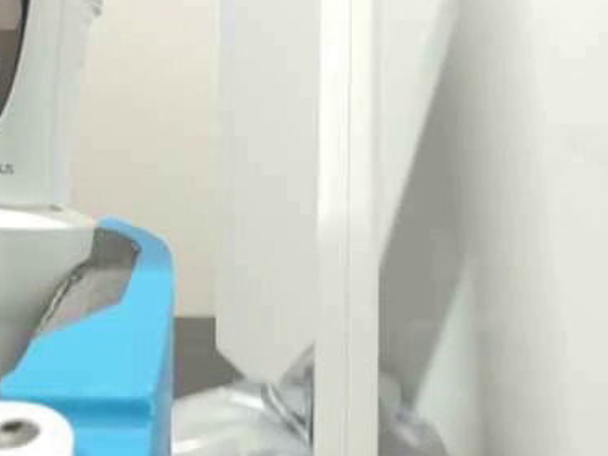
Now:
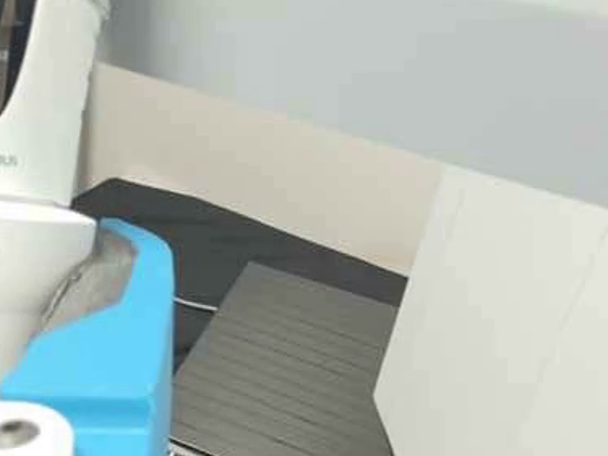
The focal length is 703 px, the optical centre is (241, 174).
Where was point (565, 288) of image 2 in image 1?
[310, 131]
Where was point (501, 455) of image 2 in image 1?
[307, 290]
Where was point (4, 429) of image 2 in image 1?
on the gripper
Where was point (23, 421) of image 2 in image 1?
on the gripper
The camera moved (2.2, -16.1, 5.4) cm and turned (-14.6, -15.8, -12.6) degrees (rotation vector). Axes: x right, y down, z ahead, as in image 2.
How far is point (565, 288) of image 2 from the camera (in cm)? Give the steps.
In image 1: (310, 131)
Lens distortion: small
With the camera's turn undone = (310, 131) rotated by (14.6, 15.8, 12.6) degrees = (555, -24)
Shift in y = -24 - 288 = -312 px
Pixels from centre = -24 - 174 = -198 px
Depth = (focal length * move down - pixels from centre * move ahead) / shift = (703 * (-16.1) - (-198) * 5.4) / (-312) = (-11318.3 - (-1069.2)) / (-312) = -10249.1 / (-312) = 32.8 cm
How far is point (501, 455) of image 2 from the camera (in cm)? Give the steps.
In image 1: (307, 290)
Lens distortion: small
With the camera's turn undone = (307, 290) rotated by (14.6, 15.8, 12.6) degrees = (501, 146)
Shift in y = 146 - 455 = -309 px
Pixels from centre = 146 - 174 = -28 px
Depth = (focal length * move down - pixels from centre * move ahead) / shift = (703 * (-16.1) - (-28) * 5.4) / (-309) = (-11318.3 - (-151.2)) / (-309) = -11167.1 / (-309) = 36.1 cm
